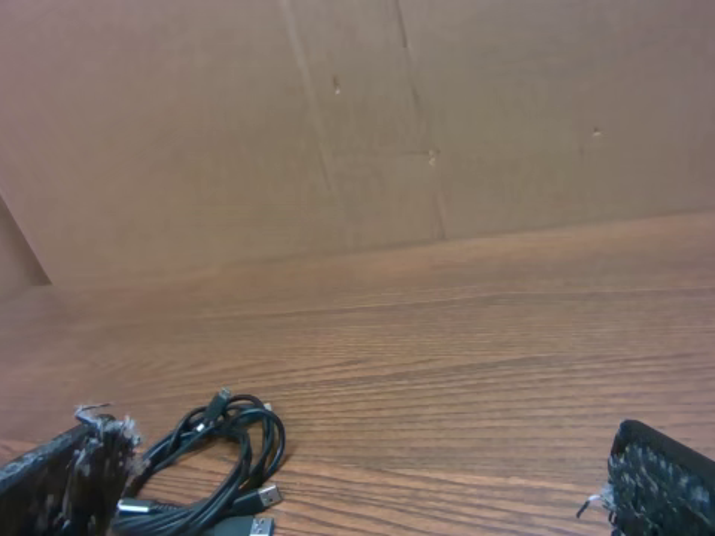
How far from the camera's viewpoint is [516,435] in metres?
0.32

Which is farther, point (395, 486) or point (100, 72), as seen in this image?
point (100, 72)

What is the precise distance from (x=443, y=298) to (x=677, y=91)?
325 millimetres

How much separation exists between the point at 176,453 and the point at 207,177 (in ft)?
1.49

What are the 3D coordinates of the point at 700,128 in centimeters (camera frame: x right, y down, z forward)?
(36.4, -14.8, 49.3)

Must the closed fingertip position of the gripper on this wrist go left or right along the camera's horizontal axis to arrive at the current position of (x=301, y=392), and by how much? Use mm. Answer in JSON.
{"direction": "left", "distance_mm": 53}

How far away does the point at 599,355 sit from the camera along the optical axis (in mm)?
364

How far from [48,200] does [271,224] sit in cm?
45.1

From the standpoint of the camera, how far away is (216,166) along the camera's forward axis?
0.72 m

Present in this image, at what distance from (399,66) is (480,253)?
0.24m

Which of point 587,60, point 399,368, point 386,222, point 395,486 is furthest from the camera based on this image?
point 386,222

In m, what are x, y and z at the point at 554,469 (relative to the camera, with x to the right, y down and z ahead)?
(0.121, 0.123, 0.289)

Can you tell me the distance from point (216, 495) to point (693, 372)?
1.098 feet

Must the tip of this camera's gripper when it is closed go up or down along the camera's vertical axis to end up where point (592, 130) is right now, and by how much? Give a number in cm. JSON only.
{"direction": "up", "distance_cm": 18.9}

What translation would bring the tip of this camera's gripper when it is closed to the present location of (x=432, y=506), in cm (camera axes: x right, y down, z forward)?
(4.2, 11.1, 19.7)

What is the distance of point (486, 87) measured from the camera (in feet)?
1.80

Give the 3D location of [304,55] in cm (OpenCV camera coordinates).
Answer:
(-6.5, -26.5, 60.4)

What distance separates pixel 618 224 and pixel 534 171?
0.11m

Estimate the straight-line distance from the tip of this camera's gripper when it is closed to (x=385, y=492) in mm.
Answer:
244

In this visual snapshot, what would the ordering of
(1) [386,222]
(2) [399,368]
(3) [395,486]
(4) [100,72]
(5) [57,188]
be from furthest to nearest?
1. (5) [57,188]
2. (4) [100,72]
3. (1) [386,222]
4. (2) [399,368]
5. (3) [395,486]

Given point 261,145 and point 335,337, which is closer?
point 335,337

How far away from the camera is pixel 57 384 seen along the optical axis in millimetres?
587

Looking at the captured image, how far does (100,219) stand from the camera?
2.821 feet

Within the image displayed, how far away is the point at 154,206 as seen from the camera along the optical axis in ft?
2.63

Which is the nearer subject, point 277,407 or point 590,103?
point 277,407

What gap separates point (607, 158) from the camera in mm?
537

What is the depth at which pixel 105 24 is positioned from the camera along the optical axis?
67.8 cm
